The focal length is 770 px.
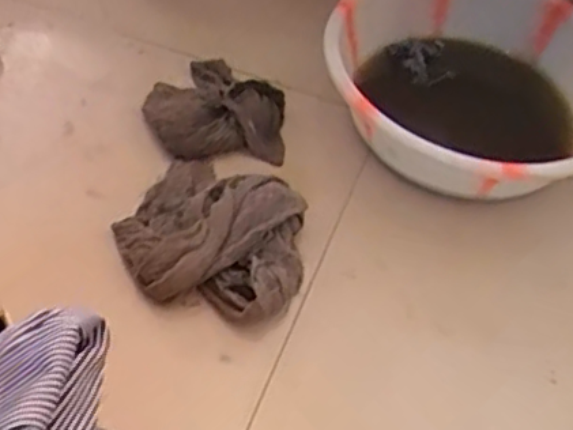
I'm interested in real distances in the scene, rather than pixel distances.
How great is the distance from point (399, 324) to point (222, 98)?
1.099 ft

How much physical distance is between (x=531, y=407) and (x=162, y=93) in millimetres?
533

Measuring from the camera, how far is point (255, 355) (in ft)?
2.362

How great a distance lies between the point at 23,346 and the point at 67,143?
0.482m

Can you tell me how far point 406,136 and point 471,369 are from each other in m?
0.234

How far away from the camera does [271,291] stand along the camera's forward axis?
725 mm

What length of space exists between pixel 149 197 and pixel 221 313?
0.159m

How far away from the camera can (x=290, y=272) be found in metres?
0.739

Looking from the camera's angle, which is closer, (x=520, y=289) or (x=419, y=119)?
(x=520, y=289)

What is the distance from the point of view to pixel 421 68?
93.9cm

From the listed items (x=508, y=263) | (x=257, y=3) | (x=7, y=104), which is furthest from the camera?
(x=257, y=3)

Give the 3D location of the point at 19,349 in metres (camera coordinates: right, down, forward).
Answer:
(-0.144, 0.072, 0.416)

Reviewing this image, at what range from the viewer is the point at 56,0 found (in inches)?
41.25

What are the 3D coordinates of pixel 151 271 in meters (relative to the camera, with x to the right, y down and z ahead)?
(-0.129, 0.054, 0.737)

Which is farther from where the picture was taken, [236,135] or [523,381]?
[236,135]

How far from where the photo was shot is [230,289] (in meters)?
0.733

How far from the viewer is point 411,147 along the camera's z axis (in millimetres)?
773

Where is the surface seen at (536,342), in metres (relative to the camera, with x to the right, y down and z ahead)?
(0.240, 0.122, 0.731)

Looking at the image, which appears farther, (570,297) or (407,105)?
(407,105)

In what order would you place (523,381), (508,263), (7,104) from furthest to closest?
1. (7,104)
2. (508,263)
3. (523,381)

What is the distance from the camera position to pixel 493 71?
1.071 meters

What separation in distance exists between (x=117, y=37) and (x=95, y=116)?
0.549 feet

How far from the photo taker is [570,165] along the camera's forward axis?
719mm
